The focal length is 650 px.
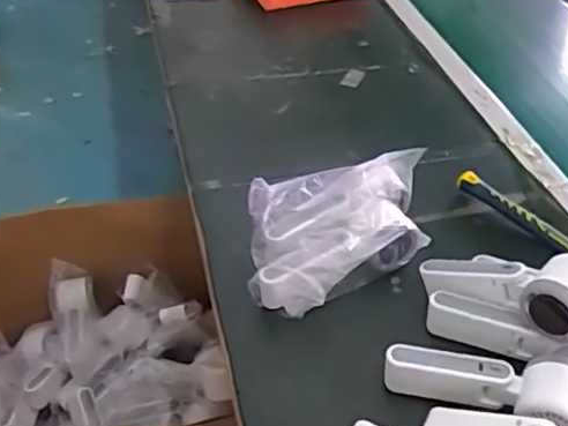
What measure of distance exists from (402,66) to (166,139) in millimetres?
1177

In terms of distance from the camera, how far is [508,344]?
0.572 metres

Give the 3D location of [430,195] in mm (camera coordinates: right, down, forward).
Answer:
(186, -22, 821)

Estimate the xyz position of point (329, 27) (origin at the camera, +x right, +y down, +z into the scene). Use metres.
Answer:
(0.077, -0.308, 1.090)

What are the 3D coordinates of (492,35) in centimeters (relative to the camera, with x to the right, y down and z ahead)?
(50.5, -43.0, 156.0)

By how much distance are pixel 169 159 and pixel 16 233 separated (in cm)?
112.3

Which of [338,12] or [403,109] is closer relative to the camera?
[403,109]

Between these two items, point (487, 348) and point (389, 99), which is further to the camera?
point (389, 99)

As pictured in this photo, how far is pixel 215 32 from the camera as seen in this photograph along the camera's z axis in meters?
1.040

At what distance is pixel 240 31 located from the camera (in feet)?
3.355

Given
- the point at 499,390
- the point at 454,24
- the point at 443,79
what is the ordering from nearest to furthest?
1. the point at 499,390
2. the point at 443,79
3. the point at 454,24

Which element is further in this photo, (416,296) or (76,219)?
(76,219)

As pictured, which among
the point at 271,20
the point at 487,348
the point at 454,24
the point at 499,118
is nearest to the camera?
the point at 487,348

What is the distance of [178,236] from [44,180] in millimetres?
1292

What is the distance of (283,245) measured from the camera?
0.629 meters

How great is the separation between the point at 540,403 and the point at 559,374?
27mm

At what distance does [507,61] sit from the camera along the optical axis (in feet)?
5.268

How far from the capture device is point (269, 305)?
24.60 inches

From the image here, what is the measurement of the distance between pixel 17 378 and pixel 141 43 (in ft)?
6.495

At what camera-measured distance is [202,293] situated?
3.300ft

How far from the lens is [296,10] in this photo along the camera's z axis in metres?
1.143

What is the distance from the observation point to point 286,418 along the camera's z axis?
0.554 m

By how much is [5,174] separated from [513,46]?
1.544 meters
